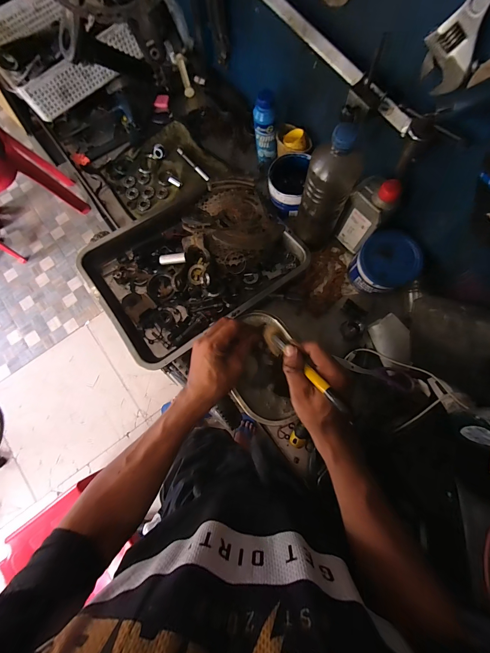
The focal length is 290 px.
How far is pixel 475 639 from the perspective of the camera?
37.6 cm

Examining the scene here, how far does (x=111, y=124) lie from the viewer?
27.63 inches

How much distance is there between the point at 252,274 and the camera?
23.63 inches

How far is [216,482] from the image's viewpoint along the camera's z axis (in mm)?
481

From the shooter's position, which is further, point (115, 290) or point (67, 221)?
point (67, 221)

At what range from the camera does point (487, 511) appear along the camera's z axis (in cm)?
43.4

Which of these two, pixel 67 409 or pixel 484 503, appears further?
pixel 67 409

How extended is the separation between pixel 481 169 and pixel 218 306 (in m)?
0.423

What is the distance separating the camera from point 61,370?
1.457 meters

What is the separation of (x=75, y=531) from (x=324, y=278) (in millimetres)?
567

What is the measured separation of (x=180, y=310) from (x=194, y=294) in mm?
44

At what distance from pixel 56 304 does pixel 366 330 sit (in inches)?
62.32

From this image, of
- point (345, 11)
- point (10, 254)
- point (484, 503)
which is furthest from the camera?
point (10, 254)

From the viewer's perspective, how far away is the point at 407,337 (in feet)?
1.803

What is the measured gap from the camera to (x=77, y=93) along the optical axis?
655 millimetres

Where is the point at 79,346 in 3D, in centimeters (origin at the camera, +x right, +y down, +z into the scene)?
(-85.4, 10.3, 148.3)

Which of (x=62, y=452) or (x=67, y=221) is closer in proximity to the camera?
(x=62, y=452)

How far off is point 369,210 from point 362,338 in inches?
9.43

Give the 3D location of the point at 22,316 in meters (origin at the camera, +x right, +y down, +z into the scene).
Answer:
(-1.179, -0.053, 1.526)

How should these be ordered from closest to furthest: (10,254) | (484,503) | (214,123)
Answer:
(484,503) < (214,123) < (10,254)

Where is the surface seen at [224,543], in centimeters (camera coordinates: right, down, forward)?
(-2.1, 22.7, 30.2)

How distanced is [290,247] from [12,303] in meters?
1.639

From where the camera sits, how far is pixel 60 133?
2.365ft
